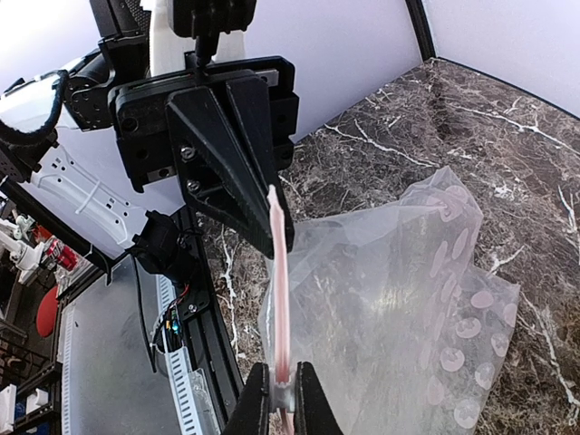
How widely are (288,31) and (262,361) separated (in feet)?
1.999

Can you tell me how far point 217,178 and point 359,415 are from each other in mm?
297

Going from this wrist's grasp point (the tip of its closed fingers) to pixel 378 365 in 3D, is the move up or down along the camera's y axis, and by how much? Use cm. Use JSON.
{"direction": "down", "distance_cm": 11.6}

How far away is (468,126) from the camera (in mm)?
471

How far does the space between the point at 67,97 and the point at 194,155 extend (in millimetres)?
174

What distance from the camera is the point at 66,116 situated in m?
0.227

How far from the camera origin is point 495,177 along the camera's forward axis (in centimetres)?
39.0

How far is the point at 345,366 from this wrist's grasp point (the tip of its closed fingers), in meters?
0.274

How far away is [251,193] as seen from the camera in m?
0.113

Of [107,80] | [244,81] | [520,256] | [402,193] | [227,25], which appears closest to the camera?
[227,25]

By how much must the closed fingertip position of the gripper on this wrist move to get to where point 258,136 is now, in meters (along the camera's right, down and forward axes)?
(-0.010, -0.085, 0.030)

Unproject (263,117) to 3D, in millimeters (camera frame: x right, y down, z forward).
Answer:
(-8, -43, 128)

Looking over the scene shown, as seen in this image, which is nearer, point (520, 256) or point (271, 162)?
point (271, 162)

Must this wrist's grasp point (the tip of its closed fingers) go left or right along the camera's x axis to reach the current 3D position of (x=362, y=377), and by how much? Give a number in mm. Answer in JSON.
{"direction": "right", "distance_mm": 91}

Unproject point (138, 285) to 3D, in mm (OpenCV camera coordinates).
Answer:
(-313, 148, 619)

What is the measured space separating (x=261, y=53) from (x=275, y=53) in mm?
32

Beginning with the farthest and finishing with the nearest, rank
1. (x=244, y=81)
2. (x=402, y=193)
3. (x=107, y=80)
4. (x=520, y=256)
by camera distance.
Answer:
(x=402, y=193)
(x=520, y=256)
(x=107, y=80)
(x=244, y=81)

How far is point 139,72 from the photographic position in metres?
0.209

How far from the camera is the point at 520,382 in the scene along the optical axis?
23.0 centimetres

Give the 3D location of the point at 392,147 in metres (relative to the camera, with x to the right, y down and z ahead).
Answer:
(0.201, -0.127, 0.527)

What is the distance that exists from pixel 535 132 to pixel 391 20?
17.10 inches

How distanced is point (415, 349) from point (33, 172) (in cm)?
53.9

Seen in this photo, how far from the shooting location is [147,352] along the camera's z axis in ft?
1.608

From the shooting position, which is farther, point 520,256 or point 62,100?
point 520,256

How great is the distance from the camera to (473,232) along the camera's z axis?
356 mm

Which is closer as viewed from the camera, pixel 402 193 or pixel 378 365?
pixel 378 365

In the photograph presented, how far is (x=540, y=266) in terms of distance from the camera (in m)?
0.287
